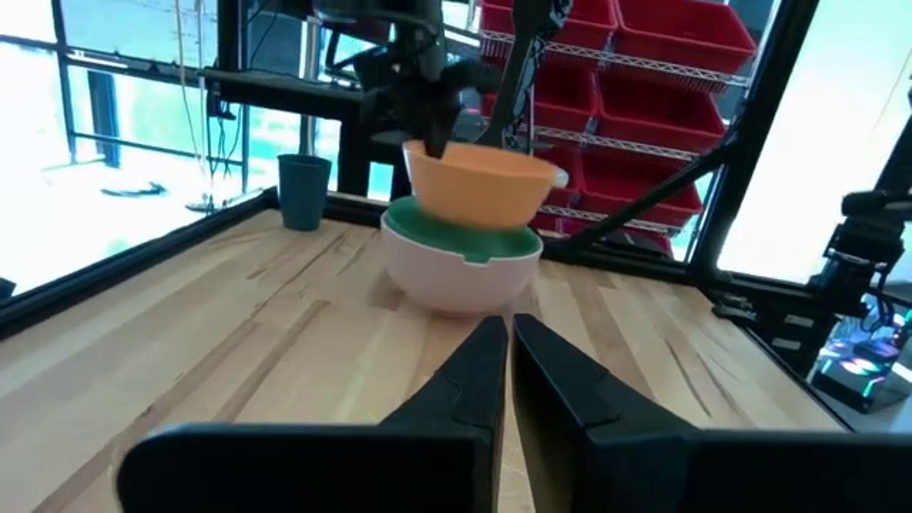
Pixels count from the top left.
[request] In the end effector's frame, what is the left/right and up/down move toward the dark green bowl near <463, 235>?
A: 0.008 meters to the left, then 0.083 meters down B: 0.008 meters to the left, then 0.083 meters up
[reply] A
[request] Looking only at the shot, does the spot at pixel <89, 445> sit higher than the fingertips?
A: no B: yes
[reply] A
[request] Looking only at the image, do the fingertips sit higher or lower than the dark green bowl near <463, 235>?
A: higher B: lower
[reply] B
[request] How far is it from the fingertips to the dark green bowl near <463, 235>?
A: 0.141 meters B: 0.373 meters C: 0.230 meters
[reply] B
